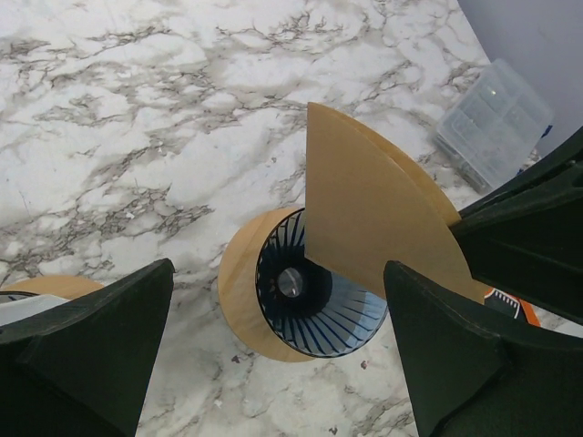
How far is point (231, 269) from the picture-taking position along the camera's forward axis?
26.9 cm

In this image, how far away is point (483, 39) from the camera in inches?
25.98

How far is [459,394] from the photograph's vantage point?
0.083m

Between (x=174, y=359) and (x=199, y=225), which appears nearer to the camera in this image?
(x=174, y=359)

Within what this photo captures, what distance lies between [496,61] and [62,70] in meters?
0.635

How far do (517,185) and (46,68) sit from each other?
0.493m

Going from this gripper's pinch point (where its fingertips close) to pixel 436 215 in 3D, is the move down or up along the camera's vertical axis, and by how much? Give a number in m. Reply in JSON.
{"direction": "up", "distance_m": 0.022}

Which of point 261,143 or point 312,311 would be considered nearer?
point 312,311

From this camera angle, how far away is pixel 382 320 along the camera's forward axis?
233 mm

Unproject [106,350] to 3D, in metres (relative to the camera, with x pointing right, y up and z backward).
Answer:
(-0.051, -0.034, -0.095)

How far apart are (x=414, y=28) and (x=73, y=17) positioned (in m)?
0.512

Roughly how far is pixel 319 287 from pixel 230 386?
0.176 m

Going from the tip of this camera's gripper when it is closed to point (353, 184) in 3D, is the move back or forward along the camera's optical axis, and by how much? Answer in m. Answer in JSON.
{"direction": "forward", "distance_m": 0.024}

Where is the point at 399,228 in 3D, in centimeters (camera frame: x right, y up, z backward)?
(5.0, -0.2, -17.2)

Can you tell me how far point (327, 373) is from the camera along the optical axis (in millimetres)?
412

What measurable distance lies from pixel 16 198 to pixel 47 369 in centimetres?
38.4

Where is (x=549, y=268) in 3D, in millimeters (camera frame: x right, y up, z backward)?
(105, -19, -146)

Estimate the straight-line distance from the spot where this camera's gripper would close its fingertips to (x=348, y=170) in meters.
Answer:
0.059

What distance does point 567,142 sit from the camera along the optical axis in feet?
0.470

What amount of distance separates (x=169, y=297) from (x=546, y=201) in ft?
0.492

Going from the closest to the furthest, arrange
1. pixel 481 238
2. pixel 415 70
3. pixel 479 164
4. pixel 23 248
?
pixel 481 238
pixel 23 248
pixel 479 164
pixel 415 70

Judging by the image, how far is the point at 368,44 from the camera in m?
0.564

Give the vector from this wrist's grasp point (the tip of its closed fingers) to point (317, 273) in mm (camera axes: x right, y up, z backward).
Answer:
(25, -23, -143)

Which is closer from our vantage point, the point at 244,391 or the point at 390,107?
the point at 244,391

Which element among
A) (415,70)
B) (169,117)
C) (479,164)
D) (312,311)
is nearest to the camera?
(312,311)

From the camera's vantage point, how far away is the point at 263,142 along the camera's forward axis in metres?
0.466

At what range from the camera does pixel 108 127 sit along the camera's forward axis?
1.359 feet
